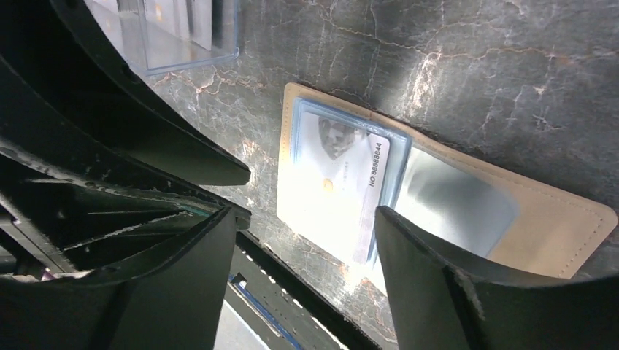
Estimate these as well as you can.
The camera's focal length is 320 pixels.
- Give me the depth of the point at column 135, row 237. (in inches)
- Approx. 5.9 in.
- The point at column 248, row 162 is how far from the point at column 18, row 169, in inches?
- Approx. 6.4 in.
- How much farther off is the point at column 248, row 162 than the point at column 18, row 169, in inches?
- Approx. 6.1 in.
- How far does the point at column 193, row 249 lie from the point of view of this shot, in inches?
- Approx. 3.6 in.
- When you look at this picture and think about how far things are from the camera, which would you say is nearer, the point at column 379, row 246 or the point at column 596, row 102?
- The point at column 596, row 102.
